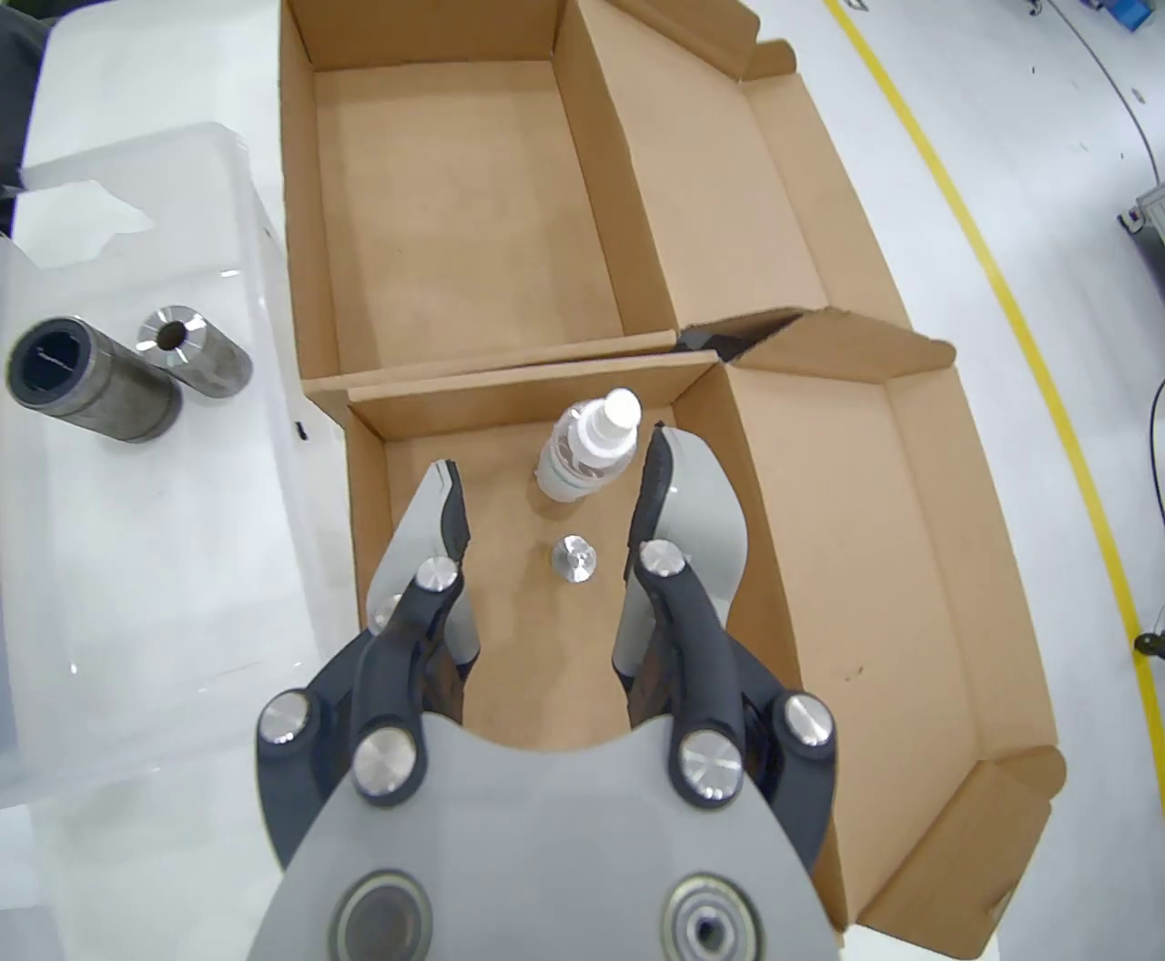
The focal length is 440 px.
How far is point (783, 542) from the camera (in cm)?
24.7
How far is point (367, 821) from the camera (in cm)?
5.2
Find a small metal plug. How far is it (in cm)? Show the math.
Position in the image: (575, 560)
Endpoints: (574, 535), (574, 582)
Span in the image = 582 - 535 = 47 px
Physical span ≈ 2.7 cm
Distance = focal length · physical span / span in the image = 440 · 2.7 / 47 = 25.3 cm
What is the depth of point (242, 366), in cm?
27.5
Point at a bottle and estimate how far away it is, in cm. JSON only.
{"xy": [589, 449], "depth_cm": 18.8}
